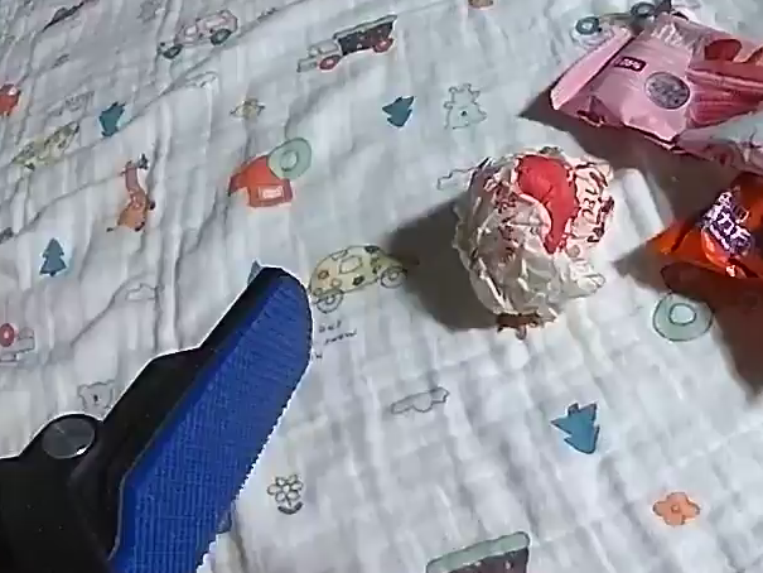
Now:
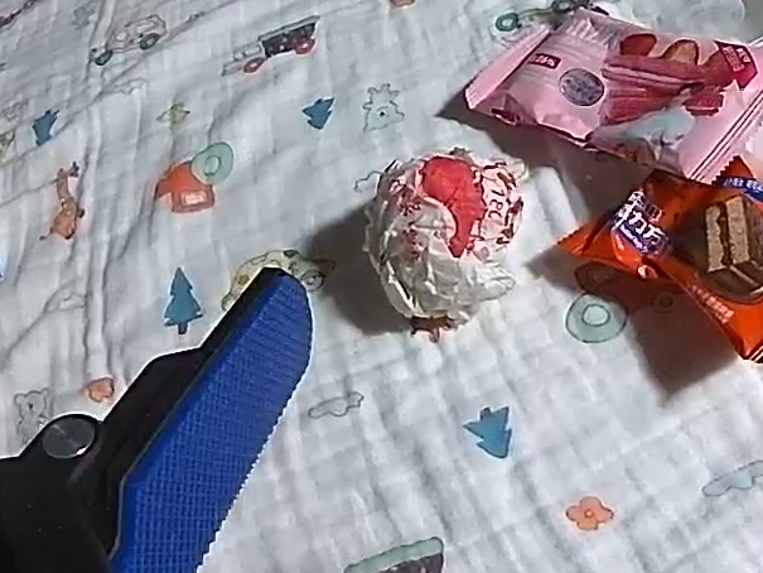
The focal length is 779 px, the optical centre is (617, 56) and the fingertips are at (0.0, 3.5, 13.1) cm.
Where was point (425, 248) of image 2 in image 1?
[520, 244]
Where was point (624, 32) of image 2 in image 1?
[709, 37]
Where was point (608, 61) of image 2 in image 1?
[693, 65]
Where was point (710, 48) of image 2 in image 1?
out of view
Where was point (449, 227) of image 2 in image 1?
[544, 224]
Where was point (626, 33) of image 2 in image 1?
[710, 38]
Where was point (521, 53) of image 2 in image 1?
[604, 56]
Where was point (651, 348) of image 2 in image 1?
[737, 347]
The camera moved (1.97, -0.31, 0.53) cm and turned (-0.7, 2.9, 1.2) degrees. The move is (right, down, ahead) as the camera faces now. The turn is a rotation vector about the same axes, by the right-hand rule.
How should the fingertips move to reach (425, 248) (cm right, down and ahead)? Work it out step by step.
Same point in image 1: (520, 244)
Lens distortion: too large to triangulate
Depth ≈ 25.0 cm
Right of the camera ≈ -6.4 cm
Down from the camera ≈ 6.4 cm
Offset = (right, down, depth) − fingertips = (-6.4, 6.4, 25.0) − (0.0, 3.5, 13.1) = (-6.4, 2.9, 11.9) cm
Would the fingertips close on that exact spot? no
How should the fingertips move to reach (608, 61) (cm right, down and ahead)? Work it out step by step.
Same point in image 1: (693, 65)
Lens distortion: small
Corrected for the turn = (693, 65) rotated by (0.7, -2.9, -1.2) degrees = (653, 54)
Shift in x = 653 − 608 = 45 px
Pixels from centre = 653 − 617 = 36 px
Depth = (focal length × move right − pixels from centre × move ahead) ÷ shift = (779 × 1.97 − 36 × 0.53) ÷ 45 = (1534.63 − 19.08) ÷ 45 = 1515.55 ÷ 45 = 33.7 cm
Right of the camera = (x − centre x) × depth ÷ focal length = (608 − 617) × 33.7 ÷ 779 = -0.4 cm
Down from the camera = (y − centre y) × depth ÷ focal length = (61 − 56) × 33.7 ÷ 779 = 0.2 cm
Offset = (right, down, depth) − fingertips = (-0.4, 0.2, 33.7) − (0.0, 3.5, 13.1) = (-0.4, -3.3, 20.6) cm
Would the fingertips close on that exact spot? no
